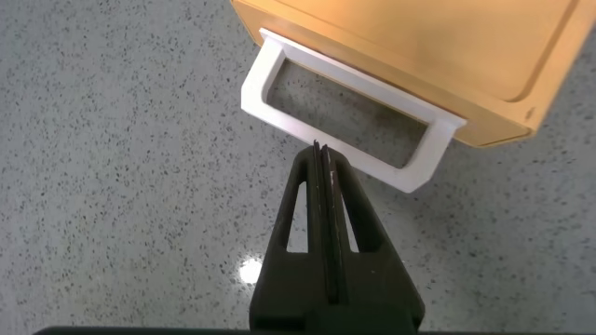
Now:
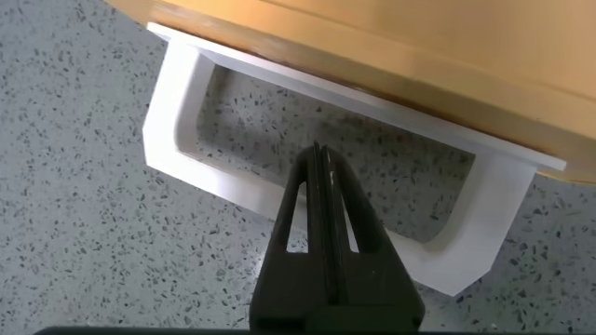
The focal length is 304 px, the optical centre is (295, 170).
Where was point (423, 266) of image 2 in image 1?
[394, 175]
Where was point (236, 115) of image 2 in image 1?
[287, 92]
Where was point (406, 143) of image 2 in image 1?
[392, 120]
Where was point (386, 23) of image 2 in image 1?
[387, 43]
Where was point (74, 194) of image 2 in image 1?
[166, 133]
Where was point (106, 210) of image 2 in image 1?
[187, 146]
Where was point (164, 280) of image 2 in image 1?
[223, 196]
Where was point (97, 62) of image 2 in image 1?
[196, 48]
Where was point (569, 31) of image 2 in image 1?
[463, 56]
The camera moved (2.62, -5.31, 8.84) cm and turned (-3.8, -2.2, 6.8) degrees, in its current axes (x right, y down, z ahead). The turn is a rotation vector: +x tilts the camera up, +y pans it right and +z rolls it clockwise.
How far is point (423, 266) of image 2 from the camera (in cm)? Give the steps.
Same point in image 1: (394, 175)
Lens distortion: small
Without the rotation = (394, 175) rotated by (3.8, 2.2, -6.8) degrees = (406, 142)
Shift in y = 142 - 266 = -124 px
Pixels from centre = 142 - 170 = -28 px
Depth = (focal length * move down - pixels from centre * move ahead) / shift = (304 * (-5.31) - (-28) * 8.84) / (-124) = (-1614.24 - (-247.52)) / (-124) = -1366.72 / (-124) = 11.0 cm
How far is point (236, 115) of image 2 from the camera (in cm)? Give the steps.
Same point in image 1: (287, 92)
Lens distortion: small
Without the rotation = (287, 92) rotated by (3.8, 2.2, -6.8) degrees = (288, 71)
Shift in x = 288 - 236 = 52 px
Pixels from centre = 288 - 295 = -7 px
Depth = (focal length * move right - pixels from centre * move ahead) / shift = (304 * 2.62 - (-7) * 8.84) / 52 = (796.48 - (-61.88)) / 52 = 858.36 / 52 = 16.5 cm
